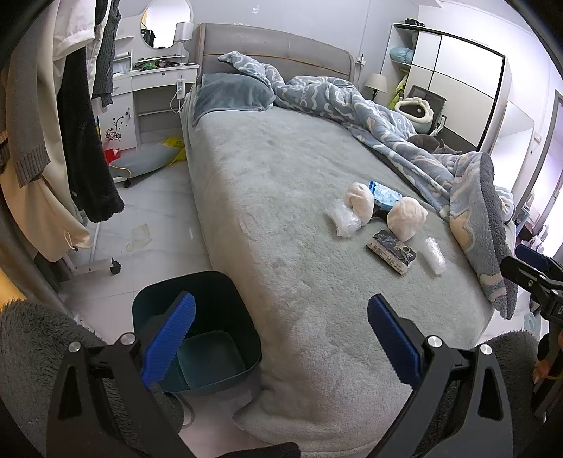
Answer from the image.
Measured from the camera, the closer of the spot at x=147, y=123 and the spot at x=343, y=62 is the spot at x=147, y=123.
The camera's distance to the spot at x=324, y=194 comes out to 411 millimeters.
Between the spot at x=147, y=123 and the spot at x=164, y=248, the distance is 1331 millimeters.
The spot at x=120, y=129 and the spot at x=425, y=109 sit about 2581 millimeters from each other.
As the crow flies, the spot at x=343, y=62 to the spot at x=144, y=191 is 2145 millimeters.
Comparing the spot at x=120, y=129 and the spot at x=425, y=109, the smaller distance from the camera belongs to the spot at x=120, y=129.
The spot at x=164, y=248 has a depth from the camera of 787 millimeters.
